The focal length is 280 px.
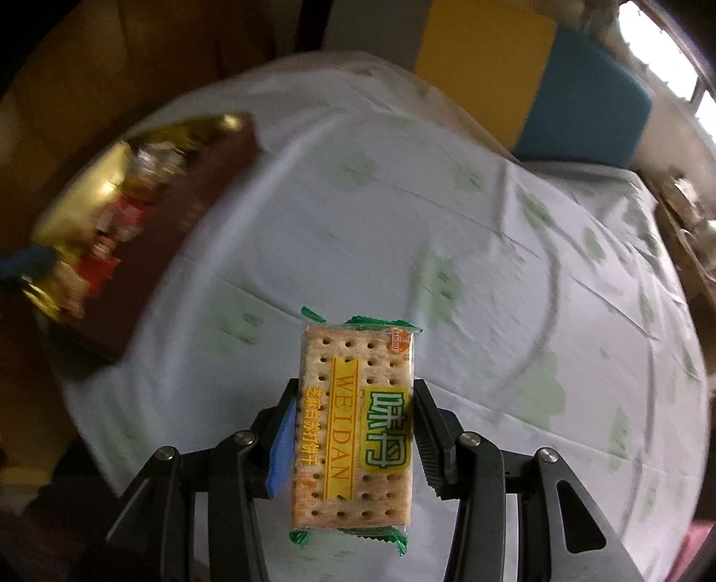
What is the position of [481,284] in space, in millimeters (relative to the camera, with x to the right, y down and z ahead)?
(103, -23, 208)

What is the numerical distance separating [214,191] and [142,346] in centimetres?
15.8

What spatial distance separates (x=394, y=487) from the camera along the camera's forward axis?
91 mm

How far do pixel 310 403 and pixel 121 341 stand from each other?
172 mm

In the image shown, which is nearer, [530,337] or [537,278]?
[530,337]

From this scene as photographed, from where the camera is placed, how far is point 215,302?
18.3 centimetres

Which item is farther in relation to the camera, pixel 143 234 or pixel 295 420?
pixel 143 234

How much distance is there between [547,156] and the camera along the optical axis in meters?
0.564

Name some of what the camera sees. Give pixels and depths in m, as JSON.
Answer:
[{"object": "tin", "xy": [179, 215], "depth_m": 0.189}, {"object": "round table", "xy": [448, 202], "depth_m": 0.247}, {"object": "green-trimmed cracker packet", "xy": [354, 417], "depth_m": 0.101}]

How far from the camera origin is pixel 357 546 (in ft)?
0.393

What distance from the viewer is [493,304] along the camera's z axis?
0.201m

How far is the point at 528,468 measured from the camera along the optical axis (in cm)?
6.6

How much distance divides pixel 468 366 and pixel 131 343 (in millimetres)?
255

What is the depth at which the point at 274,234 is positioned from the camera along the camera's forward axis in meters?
0.213

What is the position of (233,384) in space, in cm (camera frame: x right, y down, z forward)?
(-7.8, 4.6, 15.9)

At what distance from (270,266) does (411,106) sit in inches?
26.60

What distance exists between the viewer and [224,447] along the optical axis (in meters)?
0.072

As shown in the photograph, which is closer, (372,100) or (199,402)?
(199,402)
